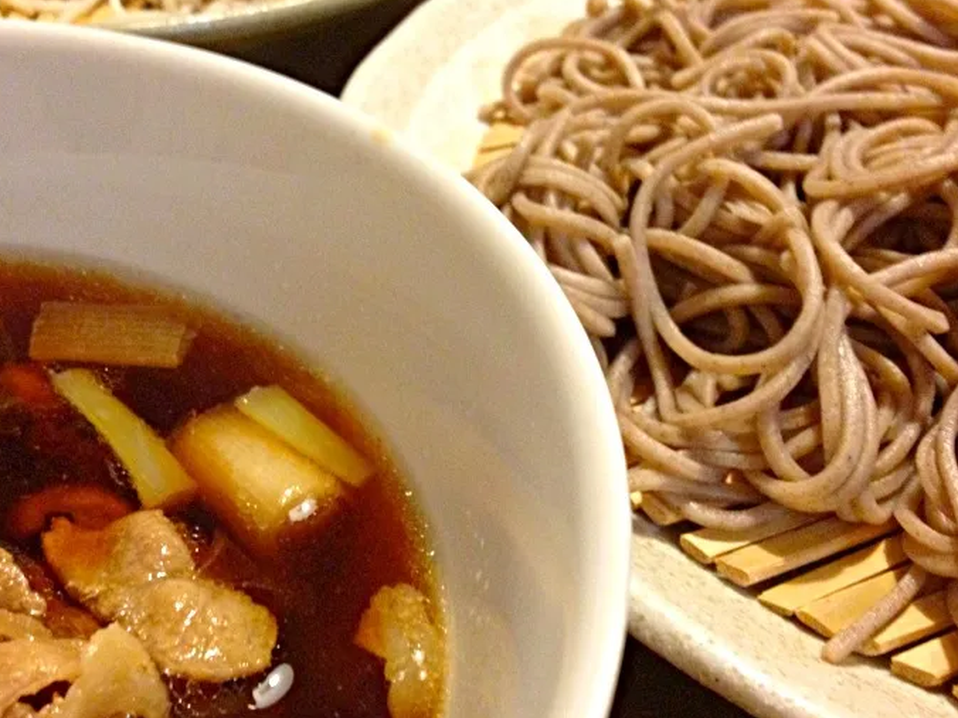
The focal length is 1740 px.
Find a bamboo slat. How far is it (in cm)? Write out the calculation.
Position in the image: (795, 550)
Edges: (719, 572), (892, 524)
Span in the image = √((892 − 719)² + (572 − 524)²) = 180 px
Actual span ≈ 4.0 cm
Depth = focal length × actual span / span in the image = 1740 × 4.0 / 180 = 38.7 cm
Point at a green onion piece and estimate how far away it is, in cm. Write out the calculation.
Position in the image: (129, 441)
Edges: (67, 371), (184, 503)
Span in the image = √((184 − 67)² + (503 − 371)²) = 176 px
Actual span ≈ 3.2 cm
Depth = focal length × actual span / span in the image = 1740 × 3.2 / 176 = 31.6 cm
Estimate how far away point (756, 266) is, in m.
0.430
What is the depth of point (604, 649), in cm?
23.4
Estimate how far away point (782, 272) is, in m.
0.423
